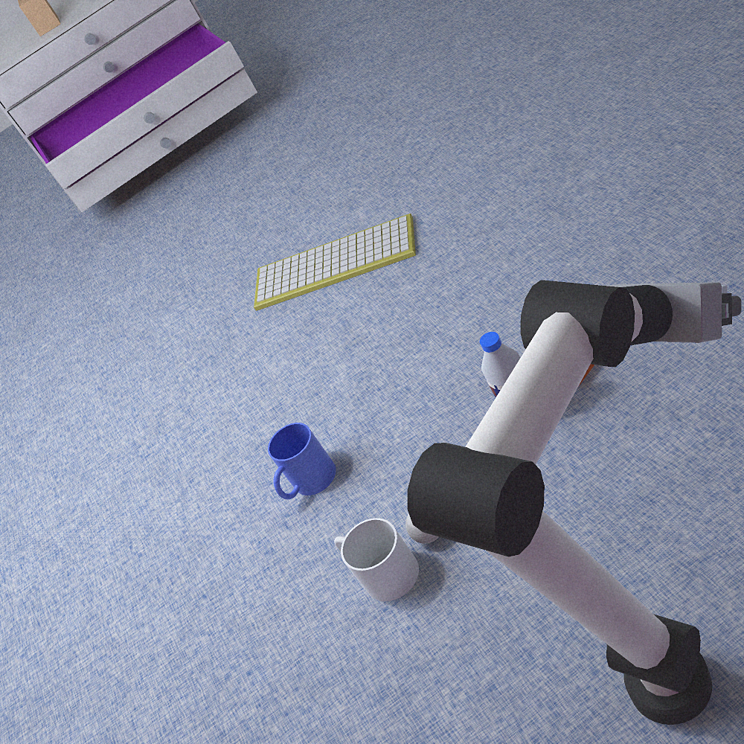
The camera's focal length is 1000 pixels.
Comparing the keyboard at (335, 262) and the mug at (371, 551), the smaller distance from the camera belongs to the mug.
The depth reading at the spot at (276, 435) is 167cm.
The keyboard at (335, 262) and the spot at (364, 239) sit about 8cm from each other.
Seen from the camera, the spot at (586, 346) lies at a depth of 90cm.
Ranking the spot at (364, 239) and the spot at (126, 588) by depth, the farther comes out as the spot at (364, 239).
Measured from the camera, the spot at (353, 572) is 144cm away.
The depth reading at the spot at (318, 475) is 165cm.
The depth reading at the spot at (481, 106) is 228cm.
